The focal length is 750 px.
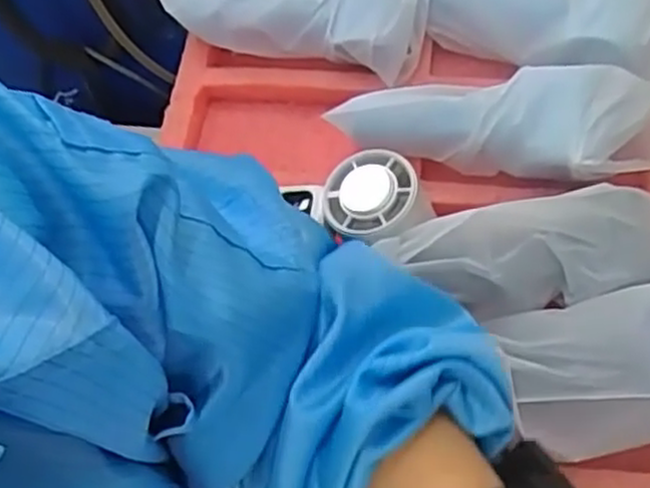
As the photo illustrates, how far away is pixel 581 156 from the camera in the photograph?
0.412 m

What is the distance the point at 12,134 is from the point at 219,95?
0.942 ft

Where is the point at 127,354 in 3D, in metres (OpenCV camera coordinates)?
(-0.063, 0.036, 0.245)

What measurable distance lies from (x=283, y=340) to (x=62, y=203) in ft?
0.350

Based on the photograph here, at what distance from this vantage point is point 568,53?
0.463 meters

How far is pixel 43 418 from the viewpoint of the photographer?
221mm

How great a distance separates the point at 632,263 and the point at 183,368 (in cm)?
23.0

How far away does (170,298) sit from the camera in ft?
0.880

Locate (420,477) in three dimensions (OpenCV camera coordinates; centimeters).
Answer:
(4.2, 10.1, 32.6)

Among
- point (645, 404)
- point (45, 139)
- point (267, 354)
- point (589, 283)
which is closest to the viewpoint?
point (45, 139)

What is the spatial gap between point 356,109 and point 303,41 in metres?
0.087

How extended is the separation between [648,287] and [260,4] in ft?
0.983

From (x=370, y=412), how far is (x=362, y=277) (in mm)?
65

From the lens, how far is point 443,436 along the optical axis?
33.1 cm

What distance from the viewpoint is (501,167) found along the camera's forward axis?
45.7 centimetres

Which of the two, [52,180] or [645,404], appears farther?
[645,404]

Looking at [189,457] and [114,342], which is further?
[189,457]

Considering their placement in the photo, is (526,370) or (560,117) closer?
(526,370)

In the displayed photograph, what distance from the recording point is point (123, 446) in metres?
0.262

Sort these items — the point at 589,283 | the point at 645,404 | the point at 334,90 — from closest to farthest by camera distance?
the point at 645,404 < the point at 589,283 < the point at 334,90

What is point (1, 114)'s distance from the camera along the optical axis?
236mm

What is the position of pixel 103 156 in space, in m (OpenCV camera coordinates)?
(-0.071, -0.028, 0.246)

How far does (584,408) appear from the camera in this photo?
0.358 metres
